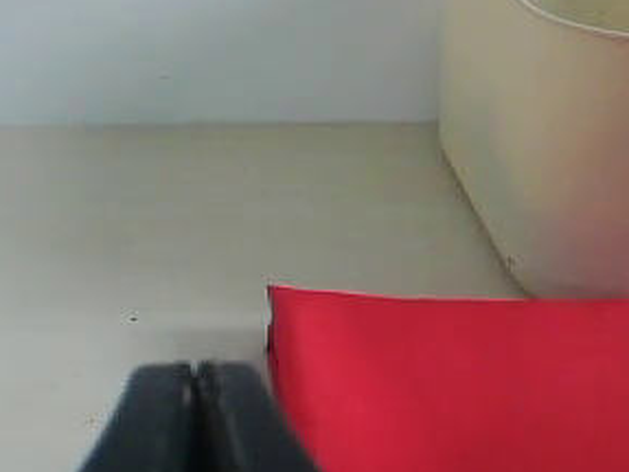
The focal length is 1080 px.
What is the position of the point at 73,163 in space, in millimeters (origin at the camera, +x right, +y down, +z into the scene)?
(-145, -43, 640)

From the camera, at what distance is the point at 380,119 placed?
0.71m

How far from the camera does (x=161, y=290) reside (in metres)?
0.52

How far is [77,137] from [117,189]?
0.08 metres

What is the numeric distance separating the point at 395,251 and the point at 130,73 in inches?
8.54

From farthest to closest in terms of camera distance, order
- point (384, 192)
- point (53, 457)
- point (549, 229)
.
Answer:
point (384, 192) > point (549, 229) > point (53, 457)

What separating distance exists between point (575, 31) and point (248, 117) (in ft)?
0.91

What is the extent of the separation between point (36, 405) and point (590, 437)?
21.9 centimetres

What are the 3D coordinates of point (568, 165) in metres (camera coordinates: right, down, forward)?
(0.112, -0.032, 0.497)

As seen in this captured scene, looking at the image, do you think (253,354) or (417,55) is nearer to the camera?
(253,354)

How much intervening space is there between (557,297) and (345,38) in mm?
233

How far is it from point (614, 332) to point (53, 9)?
373 mm

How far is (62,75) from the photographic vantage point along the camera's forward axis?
66.5 cm

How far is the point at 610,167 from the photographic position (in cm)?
48.3

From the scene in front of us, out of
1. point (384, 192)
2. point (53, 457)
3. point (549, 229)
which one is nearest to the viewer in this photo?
point (53, 457)

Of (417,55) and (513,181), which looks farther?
(417,55)

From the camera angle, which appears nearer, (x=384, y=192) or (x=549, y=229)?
(x=549, y=229)

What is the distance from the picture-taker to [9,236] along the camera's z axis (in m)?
0.56

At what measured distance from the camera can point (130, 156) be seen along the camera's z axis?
25.70 inches

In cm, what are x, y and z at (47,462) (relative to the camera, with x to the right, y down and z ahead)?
(-10.4, 8.8, 41.8)

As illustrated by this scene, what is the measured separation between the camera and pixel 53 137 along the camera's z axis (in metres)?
0.67

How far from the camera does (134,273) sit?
0.54 m

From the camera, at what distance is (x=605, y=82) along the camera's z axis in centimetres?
46.7
